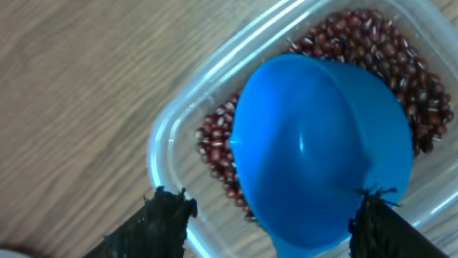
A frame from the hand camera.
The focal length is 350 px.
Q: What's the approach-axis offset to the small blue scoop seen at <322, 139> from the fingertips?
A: The small blue scoop seen at <322, 139> is 86 millimetres ahead.
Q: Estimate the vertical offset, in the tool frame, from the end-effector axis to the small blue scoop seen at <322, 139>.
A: In gripper coordinates, the vertical correction needed to align with the small blue scoop seen at <322, 139> is 34 millimetres down.
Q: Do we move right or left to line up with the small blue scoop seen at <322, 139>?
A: Pretty sure it's right.
